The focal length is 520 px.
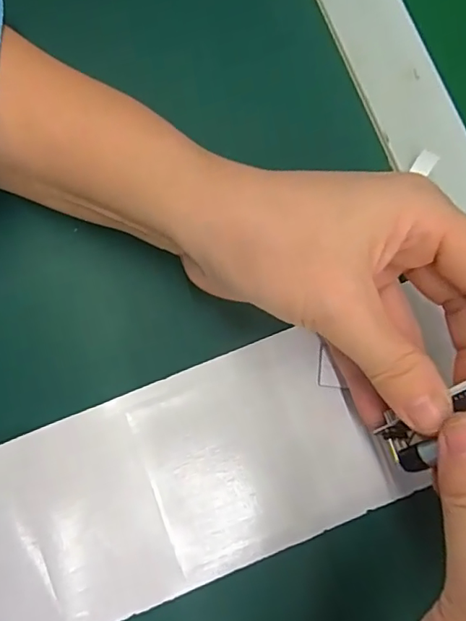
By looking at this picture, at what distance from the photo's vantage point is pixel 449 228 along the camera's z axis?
170 millimetres

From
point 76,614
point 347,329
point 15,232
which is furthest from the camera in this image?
point 15,232

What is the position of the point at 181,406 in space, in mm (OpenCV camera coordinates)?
(-22, 40, 221)

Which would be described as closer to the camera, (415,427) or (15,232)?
(415,427)

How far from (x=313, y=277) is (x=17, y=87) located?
0.399 feet

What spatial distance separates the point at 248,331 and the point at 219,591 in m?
0.105

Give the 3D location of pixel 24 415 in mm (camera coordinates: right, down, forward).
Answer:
(-88, 44, 212)

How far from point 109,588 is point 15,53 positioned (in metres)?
0.209

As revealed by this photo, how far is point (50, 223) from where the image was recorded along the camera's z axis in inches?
8.88

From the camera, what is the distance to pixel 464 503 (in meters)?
0.158

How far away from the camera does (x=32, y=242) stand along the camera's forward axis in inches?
8.91

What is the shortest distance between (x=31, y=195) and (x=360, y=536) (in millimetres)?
192

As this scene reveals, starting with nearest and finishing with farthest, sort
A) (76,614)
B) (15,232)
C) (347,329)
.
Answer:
(347,329), (76,614), (15,232)

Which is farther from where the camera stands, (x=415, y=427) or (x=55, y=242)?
(x=55, y=242)

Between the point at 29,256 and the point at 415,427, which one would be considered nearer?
the point at 415,427

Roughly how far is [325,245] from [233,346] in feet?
0.254

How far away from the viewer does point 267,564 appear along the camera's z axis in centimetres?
21.7

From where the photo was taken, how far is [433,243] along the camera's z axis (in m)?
0.174

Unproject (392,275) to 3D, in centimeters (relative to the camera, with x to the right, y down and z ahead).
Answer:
(5.9, -1.4, 20.1)

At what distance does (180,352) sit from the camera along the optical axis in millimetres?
223

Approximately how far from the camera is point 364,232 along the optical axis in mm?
169

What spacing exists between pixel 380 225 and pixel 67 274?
0.135 m

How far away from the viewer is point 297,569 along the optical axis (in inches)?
8.55
